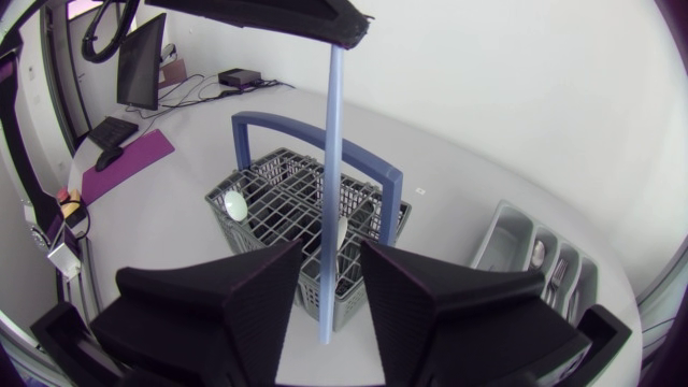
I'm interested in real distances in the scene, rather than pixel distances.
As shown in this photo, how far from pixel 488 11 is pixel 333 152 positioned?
0.63 meters

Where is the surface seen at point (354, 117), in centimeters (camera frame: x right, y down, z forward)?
(6.3, -19.9, 74.8)

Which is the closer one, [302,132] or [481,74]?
[302,132]

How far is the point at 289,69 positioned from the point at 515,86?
0.85m

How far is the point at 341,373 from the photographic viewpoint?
224 mm

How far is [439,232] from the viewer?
1.307ft

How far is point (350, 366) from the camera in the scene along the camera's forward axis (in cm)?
23.2

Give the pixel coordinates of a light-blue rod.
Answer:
[334,194]

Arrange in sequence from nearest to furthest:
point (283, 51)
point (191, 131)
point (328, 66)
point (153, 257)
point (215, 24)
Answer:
point (153, 257) → point (191, 131) → point (328, 66) → point (283, 51) → point (215, 24)

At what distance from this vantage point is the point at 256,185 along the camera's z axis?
0.985 feet

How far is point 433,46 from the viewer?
55.2 cm

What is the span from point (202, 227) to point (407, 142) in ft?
1.76

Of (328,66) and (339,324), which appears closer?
(339,324)

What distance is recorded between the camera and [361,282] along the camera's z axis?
205 millimetres

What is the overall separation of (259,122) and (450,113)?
0.57m

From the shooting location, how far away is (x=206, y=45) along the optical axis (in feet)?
4.34

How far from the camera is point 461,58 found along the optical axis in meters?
0.52

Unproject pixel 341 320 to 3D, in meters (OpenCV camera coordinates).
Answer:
(0.008, 0.158, 0.244)
